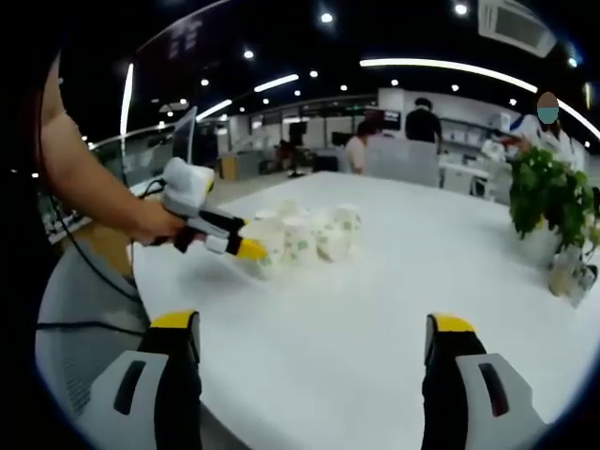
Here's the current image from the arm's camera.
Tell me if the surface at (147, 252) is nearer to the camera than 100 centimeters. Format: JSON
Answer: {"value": true}
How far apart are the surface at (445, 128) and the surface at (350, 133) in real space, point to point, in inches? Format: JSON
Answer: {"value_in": 98.9}
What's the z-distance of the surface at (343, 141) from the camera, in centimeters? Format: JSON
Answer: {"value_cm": 471.6}
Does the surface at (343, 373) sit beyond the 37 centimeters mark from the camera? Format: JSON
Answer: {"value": false}
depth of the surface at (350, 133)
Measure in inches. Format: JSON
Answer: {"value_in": 187.1}
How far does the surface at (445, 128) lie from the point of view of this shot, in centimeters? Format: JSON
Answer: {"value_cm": 346.2}
